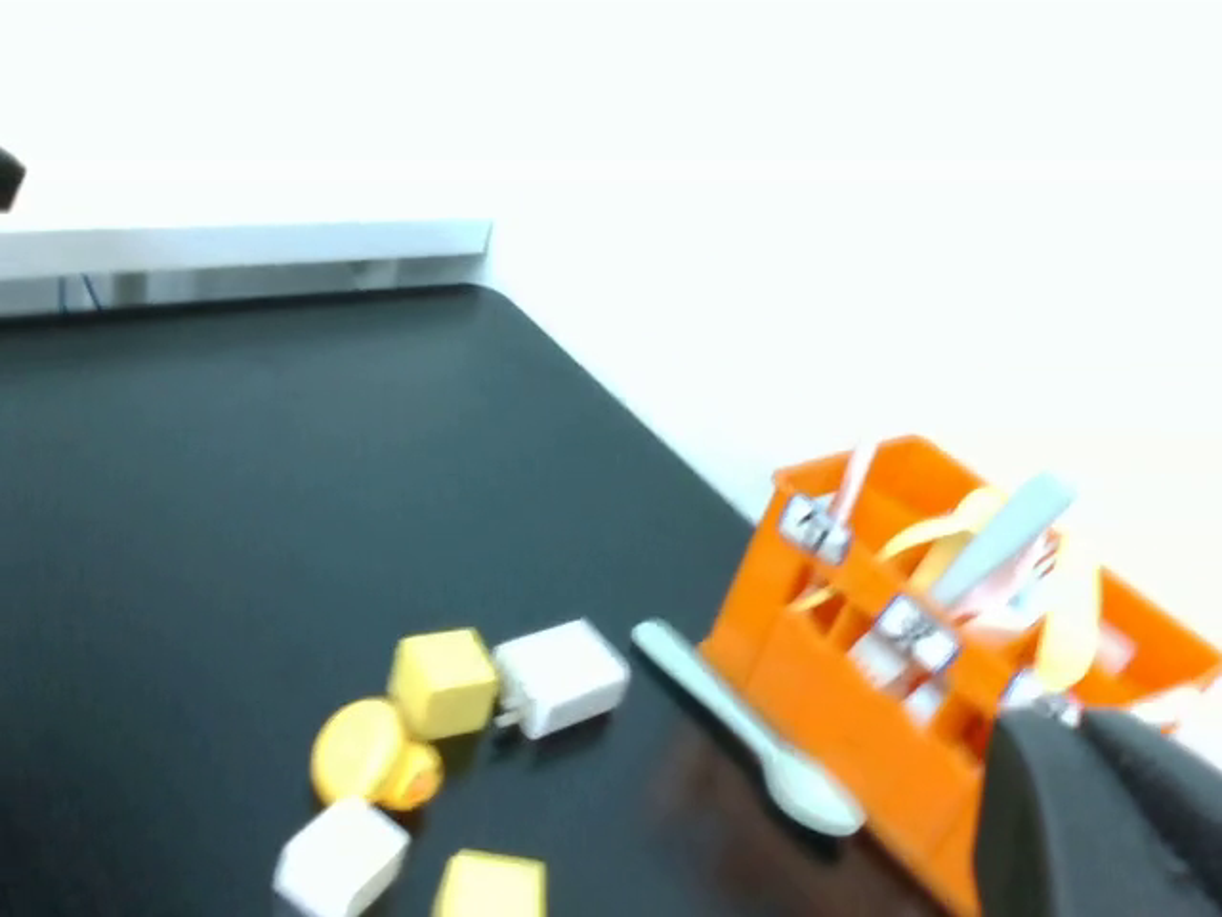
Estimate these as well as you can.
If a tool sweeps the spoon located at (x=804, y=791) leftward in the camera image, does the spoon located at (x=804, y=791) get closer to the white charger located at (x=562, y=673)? Yes
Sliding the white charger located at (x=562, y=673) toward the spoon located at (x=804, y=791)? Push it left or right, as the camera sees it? Right
